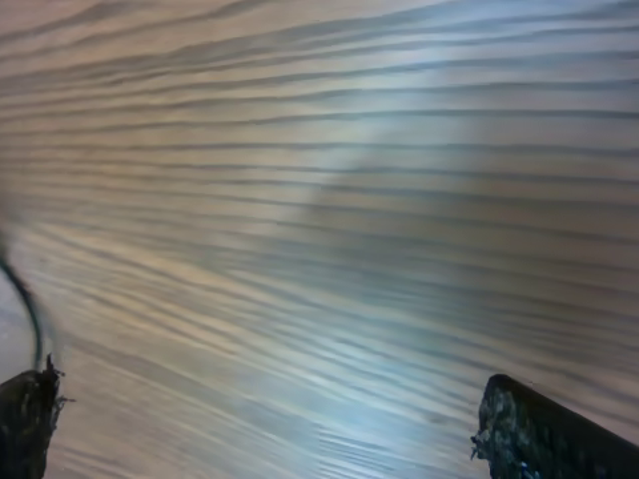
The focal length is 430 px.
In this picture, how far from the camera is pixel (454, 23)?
Maybe 15.1 centimetres.
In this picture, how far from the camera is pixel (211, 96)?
Maybe 18.6 centimetres.
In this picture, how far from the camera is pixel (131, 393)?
Maybe 25.9 centimetres.
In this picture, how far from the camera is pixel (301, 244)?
Maybe 19.2 centimetres.
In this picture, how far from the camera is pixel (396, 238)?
Maybe 17.8 centimetres.
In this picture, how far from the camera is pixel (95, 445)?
Maybe 28.8 centimetres.
